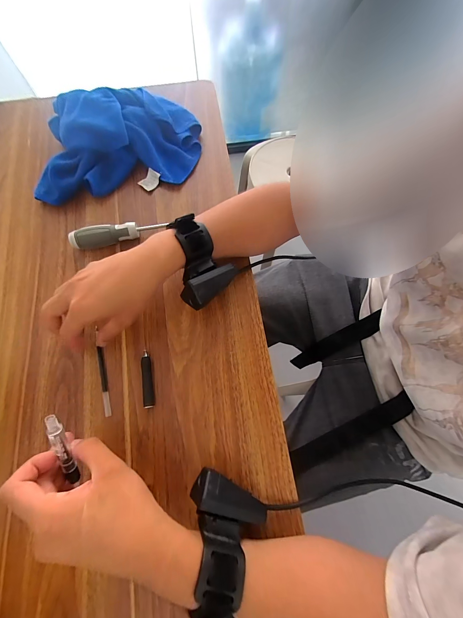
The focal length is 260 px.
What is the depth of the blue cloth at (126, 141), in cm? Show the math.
Endpoints: (43, 170), (200, 155)
True span ~ 23.6 cm
Span in pixels = sqrt((200 - 43)**2 + (170 - 155)**2) = 158 px
Depth = focal length * true span / span in pixels = 260 * 23.6 / 158 = 38.8 cm
